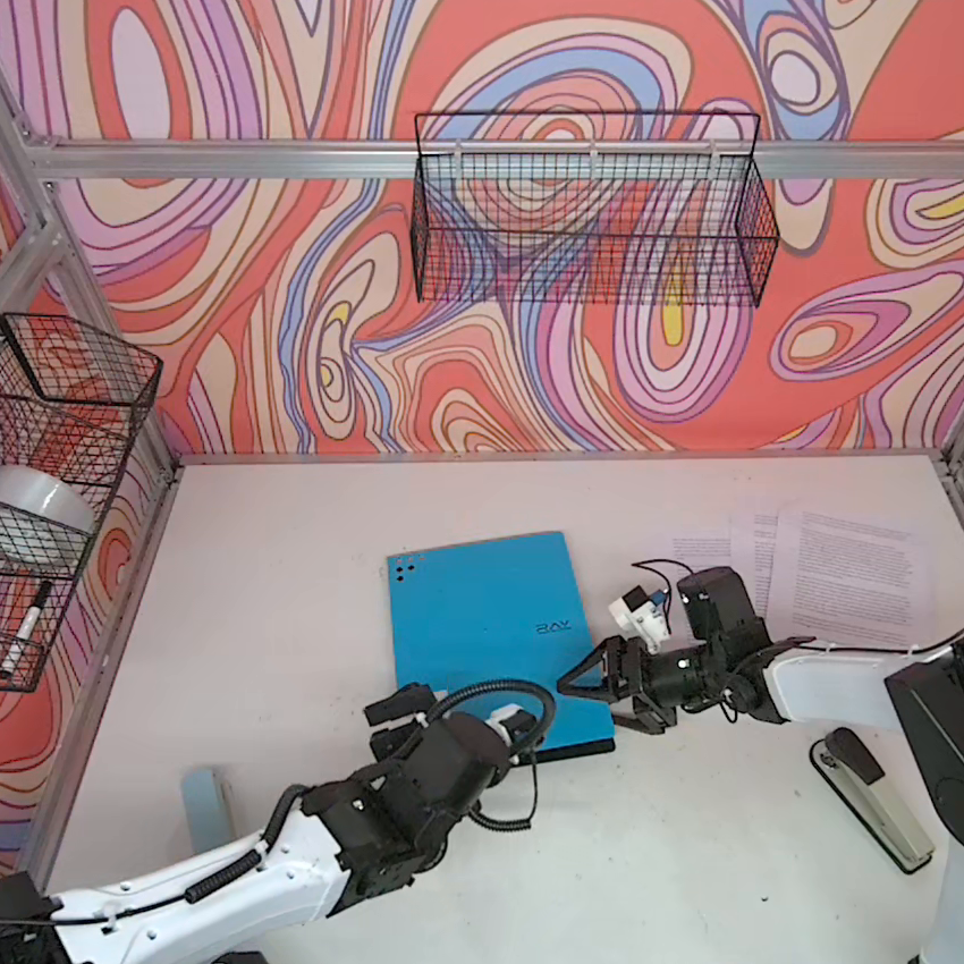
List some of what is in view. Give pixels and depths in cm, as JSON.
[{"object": "white tape roll", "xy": [51, 495], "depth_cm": 75.6}]
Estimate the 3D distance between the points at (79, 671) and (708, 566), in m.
0.817
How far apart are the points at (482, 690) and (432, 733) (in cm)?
5.2
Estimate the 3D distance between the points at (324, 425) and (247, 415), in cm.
11.1
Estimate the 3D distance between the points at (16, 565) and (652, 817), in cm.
67.8
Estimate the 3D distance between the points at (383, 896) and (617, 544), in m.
0.626
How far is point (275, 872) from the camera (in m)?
0.532
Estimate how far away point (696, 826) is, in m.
0.890
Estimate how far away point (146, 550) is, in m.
1.193
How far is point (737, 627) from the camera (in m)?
0.800
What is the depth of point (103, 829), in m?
0.882
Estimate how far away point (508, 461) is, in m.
1.280
